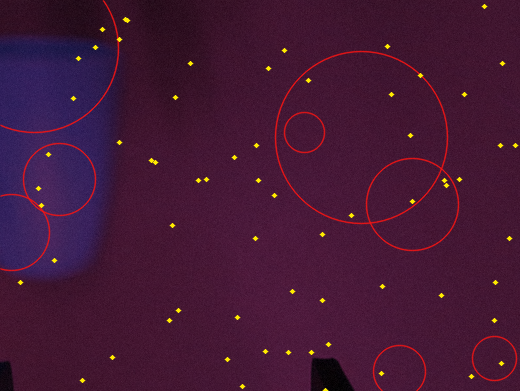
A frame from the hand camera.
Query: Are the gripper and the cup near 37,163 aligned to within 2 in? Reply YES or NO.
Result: NO
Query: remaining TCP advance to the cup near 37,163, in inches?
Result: 2.2 in
